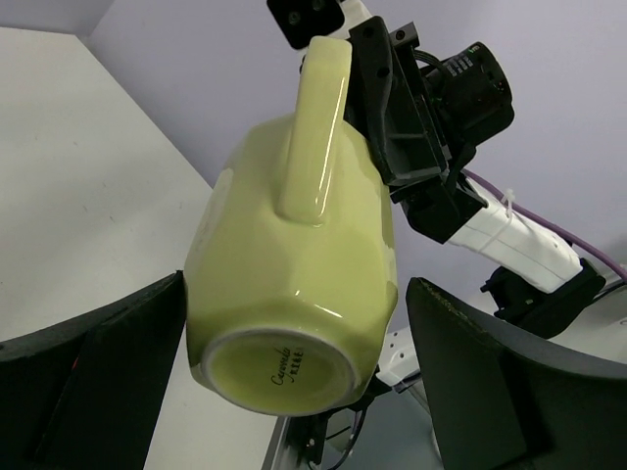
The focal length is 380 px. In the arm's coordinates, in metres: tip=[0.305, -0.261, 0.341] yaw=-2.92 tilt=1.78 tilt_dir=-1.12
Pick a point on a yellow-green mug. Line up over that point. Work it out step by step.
Yellow-green mug: at (290, 266)
Spot straight below the gripper: (296, 283)
Error right in the picture ≈ -0.023 m
Error up in the picture ≈ -0.032 m, after correcting for the viewing angle (in raw pixels, the point is above the landing spot)
Picture right, in the arm's axes = (cos(yaw), sin(yaw)) = (cos(-2.92), sin(-2.92)) = (-0.976, -0.220)
Picture up, in the arm's axes = (-sin(yaw), cos(yaw)) = (0.220, -0.976)
Move = error right × picture right + error up × picture up = -0.023 × (-0.976, -0.220) + (-0.032) × (0.220, -0.976) = (0.015, 0.036) m
Target = tip + move = (0.305, -0.261) + (0.015, 0.036) = (0.320, -0.225) m
Distance to move = √(0.015² + 0.036²) = 0.039 m
Already lined up (within 0.02 m)? 0.039 ≥ 0.02, so no
